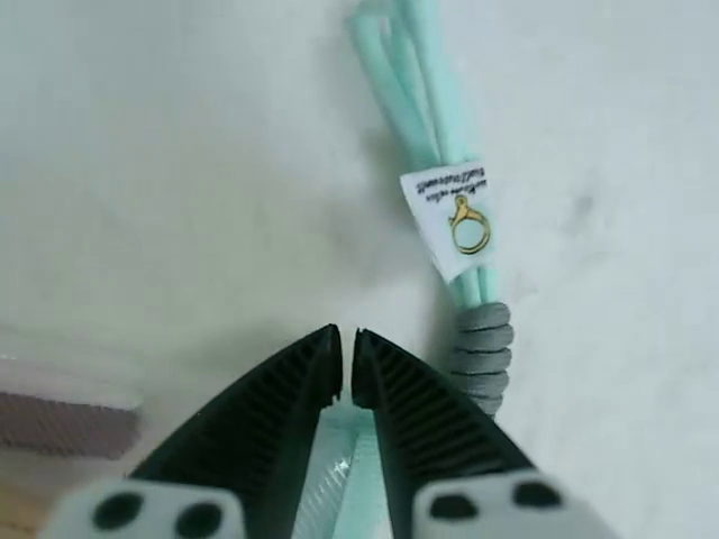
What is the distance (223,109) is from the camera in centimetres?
14.3

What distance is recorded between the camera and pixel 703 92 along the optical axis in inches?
6.25

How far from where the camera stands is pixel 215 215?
14.2 cm

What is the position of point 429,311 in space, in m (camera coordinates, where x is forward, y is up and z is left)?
(0.149, -0.012, -0.017)

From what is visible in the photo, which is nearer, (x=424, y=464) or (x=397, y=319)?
(x=424, y=464)

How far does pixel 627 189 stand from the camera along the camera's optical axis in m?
0.156

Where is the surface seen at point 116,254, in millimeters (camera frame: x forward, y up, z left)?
(139, 4, 70)

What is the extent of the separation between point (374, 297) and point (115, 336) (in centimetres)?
7.2

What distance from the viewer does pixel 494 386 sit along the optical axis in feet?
0.471

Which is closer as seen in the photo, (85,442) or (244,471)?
(244,471)

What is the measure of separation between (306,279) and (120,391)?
59 mm

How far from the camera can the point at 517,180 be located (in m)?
0.152

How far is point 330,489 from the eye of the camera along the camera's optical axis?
147 mm

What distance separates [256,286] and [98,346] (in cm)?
4.5

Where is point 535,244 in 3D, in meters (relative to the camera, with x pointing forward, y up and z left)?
(0.153, 0.008, -0.049)

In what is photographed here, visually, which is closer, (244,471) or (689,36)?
(244,471)

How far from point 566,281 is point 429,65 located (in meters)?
0.075

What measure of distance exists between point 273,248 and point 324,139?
0.035 metres

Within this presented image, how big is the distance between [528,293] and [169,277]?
0.104 meters

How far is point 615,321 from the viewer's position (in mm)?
155

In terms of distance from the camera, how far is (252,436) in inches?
3.81
